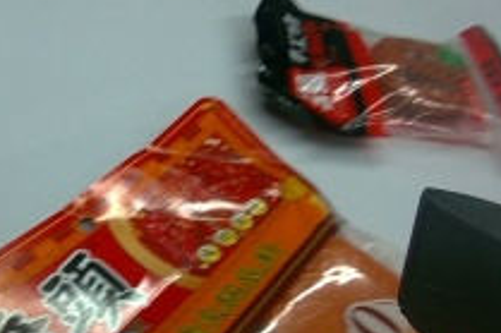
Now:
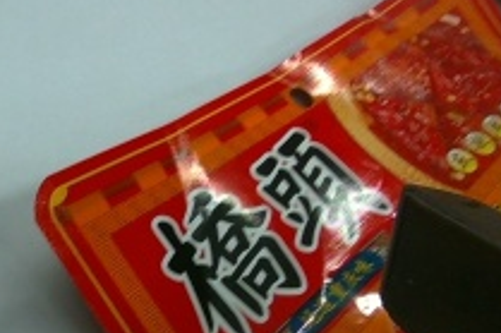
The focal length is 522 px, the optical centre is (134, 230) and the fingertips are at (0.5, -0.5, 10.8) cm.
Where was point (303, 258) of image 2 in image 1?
out of view
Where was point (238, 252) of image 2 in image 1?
out of view
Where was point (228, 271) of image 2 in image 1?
out of view
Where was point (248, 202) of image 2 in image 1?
[33, 313]
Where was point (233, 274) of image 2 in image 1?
out of view
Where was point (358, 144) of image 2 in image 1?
[128, 254]
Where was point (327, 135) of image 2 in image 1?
[104, 251]
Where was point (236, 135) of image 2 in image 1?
[29, 264]
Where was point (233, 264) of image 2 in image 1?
out of view
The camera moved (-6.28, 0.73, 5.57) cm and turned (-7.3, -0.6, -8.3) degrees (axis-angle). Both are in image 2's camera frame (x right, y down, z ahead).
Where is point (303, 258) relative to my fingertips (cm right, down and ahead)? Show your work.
Same point in image 1: out of view, so can't triangulate
Depth ≈ 12.3 cm
Right of the camera = (x - centre x) * depth / focal length = (303 - 134) * 12.3 / 522 = 4.0 cm
Down from the camera = (y - centre y) * depth / focal length = (258 - 230) * 12.3 / 522 = 0.7 cm
From the fingertips = (right, down, depth) - fingertips = (4.0, 0.7, 12.3) - (0.5, -0.5, 10.8) = (3.5, 1.2, 1.5) cm
Between the fingers? maybe
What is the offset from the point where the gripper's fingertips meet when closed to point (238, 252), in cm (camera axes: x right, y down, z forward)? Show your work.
Same point in image 1: out of view, so can't triangulate
Depth ≈ 11.9 cm
Right of the camera = (x - centre x) * depth / focal length = (238 - 134) * 11.9 / 522 = 2.4 cm
Down from the camera = (y - centre y) * depth / focal length = (252 - 230) * 11.9 / 522 = 0.5 cm
From the fingertips = (right, down, depth) - fingertips = (2.4, 0.5, 11.9) - (0.5, -0.5, 10.8) = (1.9, 1.0, 1.1) cm
Between the fingers? maybe
